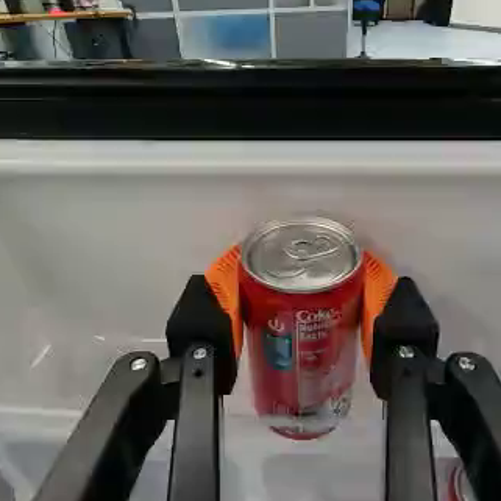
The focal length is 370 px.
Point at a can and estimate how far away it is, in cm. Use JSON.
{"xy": [300, 264], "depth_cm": 15.9}
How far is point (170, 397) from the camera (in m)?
0.12
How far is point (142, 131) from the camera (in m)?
0.17
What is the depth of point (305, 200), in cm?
18.3
